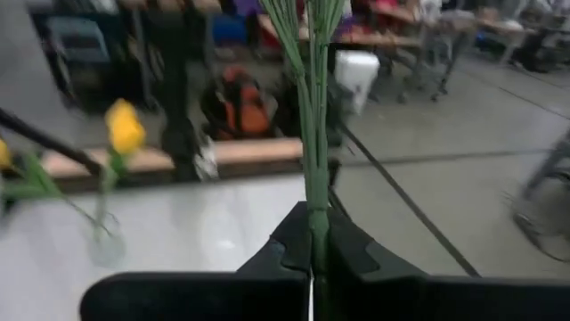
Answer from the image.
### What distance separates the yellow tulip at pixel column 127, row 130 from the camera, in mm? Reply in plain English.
The camera sees the yellow tulip at pixel column 127, row 130 at a depth of 399 millimeters.

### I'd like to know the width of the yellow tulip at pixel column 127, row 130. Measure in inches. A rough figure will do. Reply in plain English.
Edge to edge, the yellow tulip at pixel column 127, row 130 spans 2 inches.

